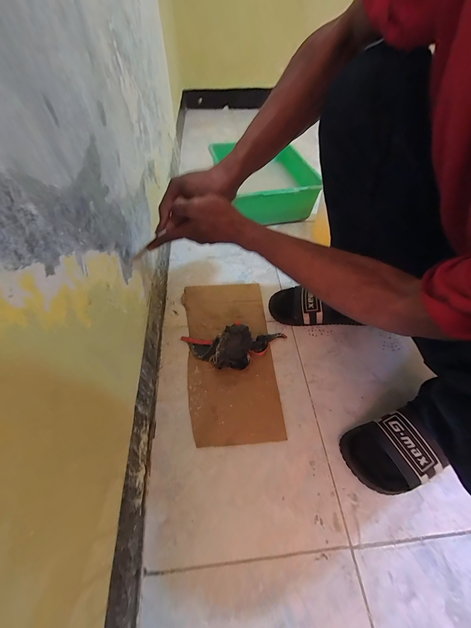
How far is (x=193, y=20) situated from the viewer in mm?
1156

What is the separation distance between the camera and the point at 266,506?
14.63 inches

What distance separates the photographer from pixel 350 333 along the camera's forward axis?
22.09 inches

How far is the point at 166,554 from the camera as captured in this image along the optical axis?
33.7 cm

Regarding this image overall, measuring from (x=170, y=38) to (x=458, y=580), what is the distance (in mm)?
1948

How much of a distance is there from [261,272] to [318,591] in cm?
58.9

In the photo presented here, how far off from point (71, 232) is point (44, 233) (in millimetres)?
40

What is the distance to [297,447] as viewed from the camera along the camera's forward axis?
421 millimetres

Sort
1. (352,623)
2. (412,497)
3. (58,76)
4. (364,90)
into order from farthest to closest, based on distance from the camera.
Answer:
(412,497)
(352,623)
(364,90)
(58,76)

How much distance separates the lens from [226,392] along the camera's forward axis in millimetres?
466

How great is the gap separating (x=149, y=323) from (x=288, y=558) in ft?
1.369

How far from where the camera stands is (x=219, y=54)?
4.226ft

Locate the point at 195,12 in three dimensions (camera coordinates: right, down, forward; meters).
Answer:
(-0.186, -1.410, 1.139)

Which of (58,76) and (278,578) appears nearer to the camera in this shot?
(58,76)

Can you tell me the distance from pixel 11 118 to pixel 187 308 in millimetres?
442

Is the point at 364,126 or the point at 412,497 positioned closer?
the point at 364,126

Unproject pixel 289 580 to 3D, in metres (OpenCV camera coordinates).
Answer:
(0.072, 0.360, 0.329)

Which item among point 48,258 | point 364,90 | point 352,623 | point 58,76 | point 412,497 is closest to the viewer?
point 48,258

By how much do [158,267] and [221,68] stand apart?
4.765ft

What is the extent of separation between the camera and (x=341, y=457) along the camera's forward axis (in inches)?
16.08

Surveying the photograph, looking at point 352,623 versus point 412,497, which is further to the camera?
point 412,497

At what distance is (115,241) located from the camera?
1.071 ft

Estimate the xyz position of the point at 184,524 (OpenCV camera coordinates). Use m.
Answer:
(-0.074, 0.307, 0.355)
